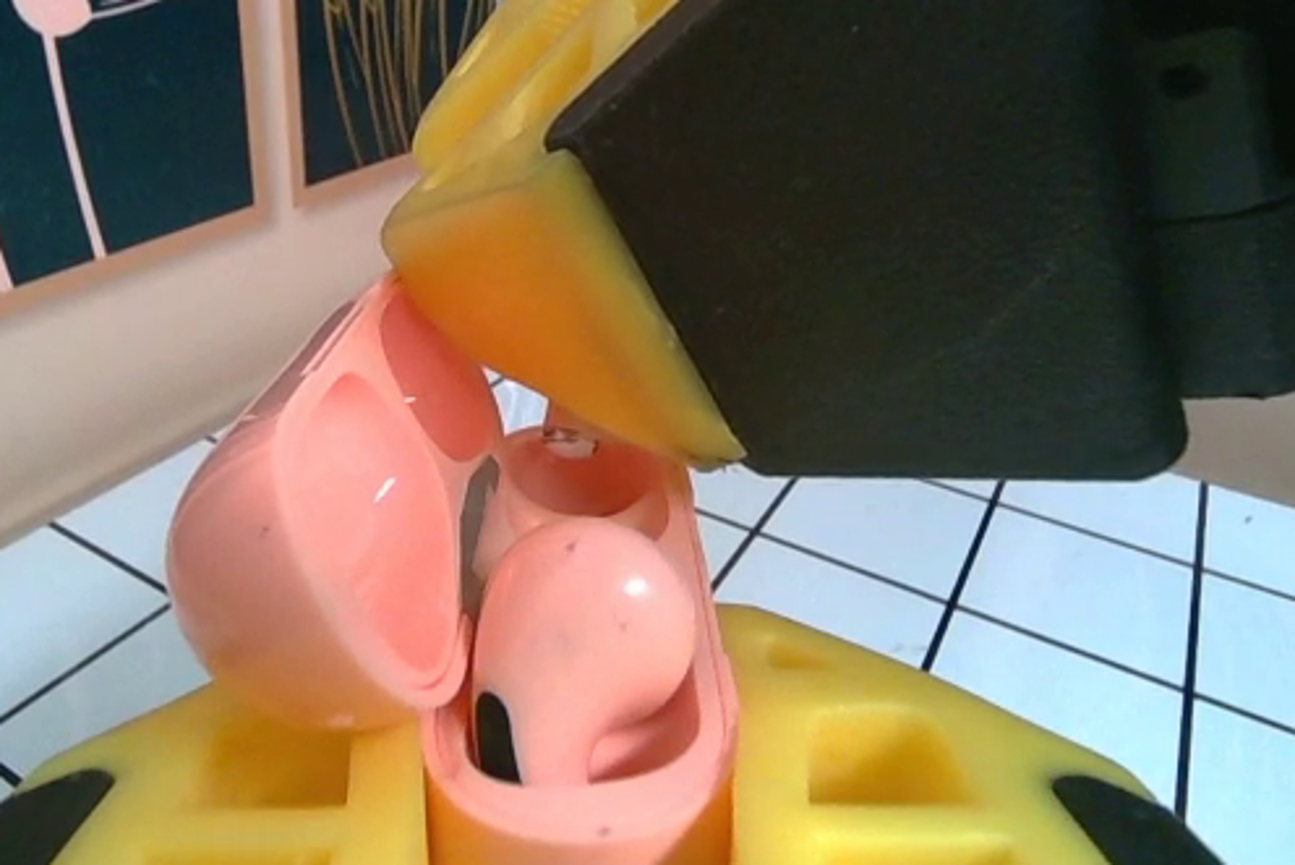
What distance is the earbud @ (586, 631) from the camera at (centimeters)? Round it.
7 centimeters
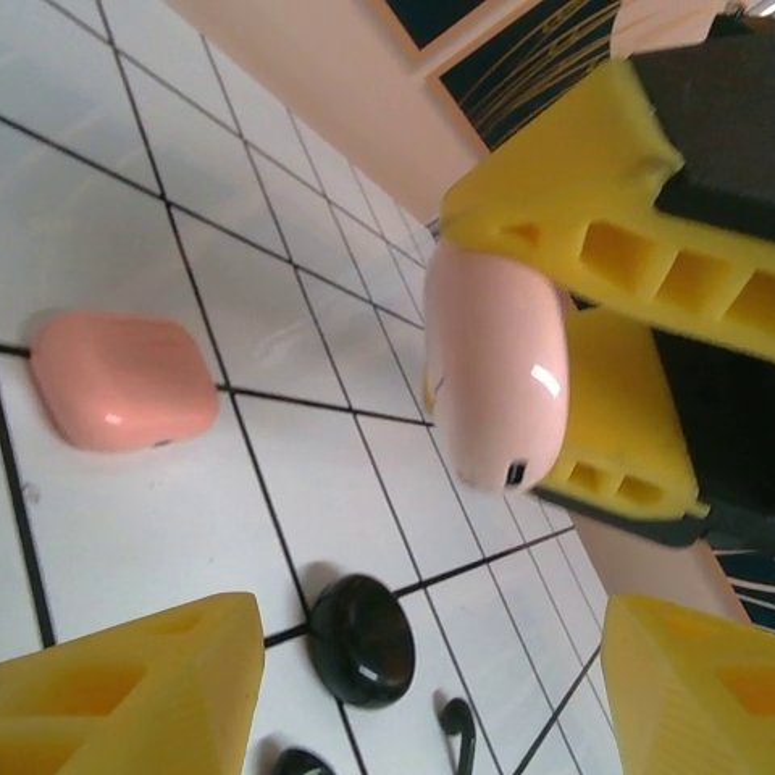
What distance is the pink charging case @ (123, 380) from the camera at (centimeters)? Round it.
19 centimeters
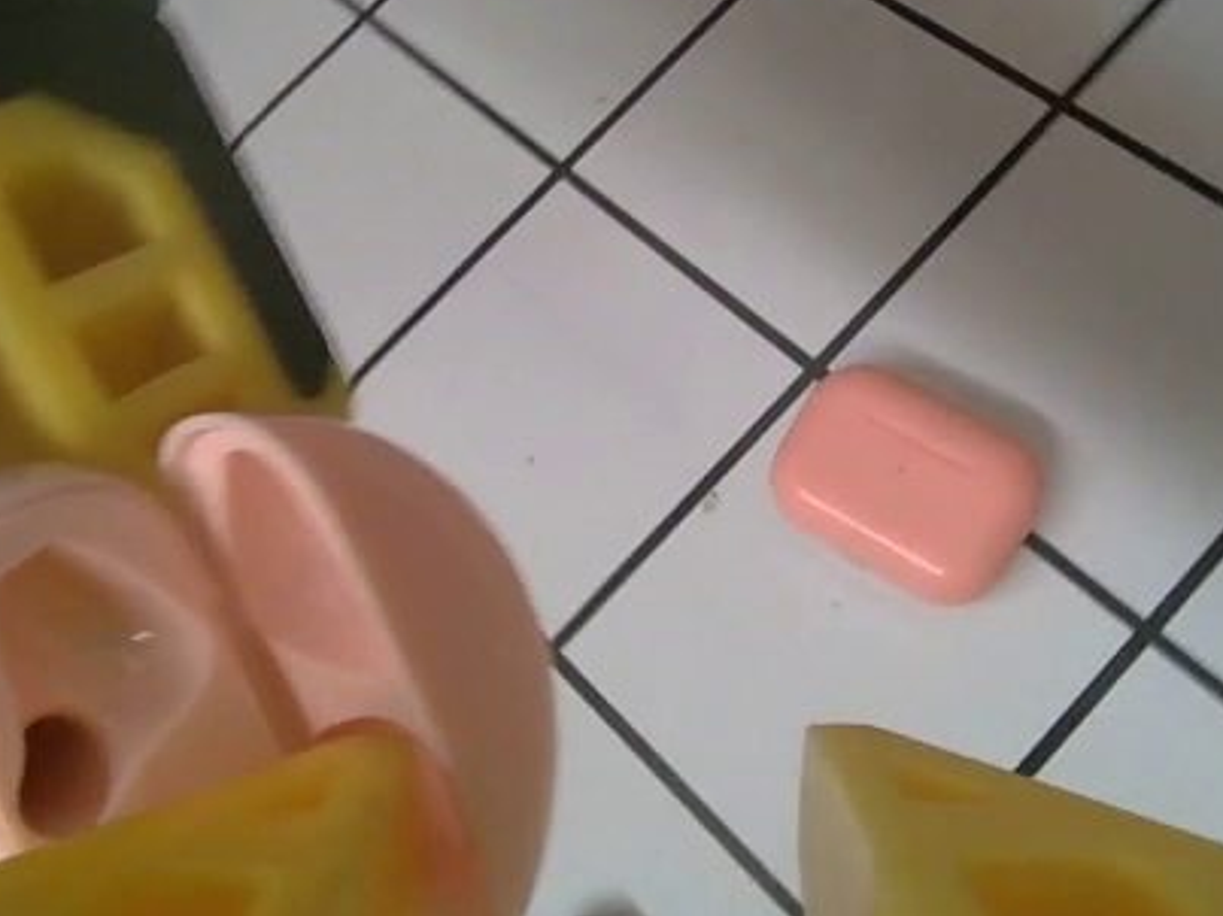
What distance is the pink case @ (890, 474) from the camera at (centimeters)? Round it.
28 centimeters
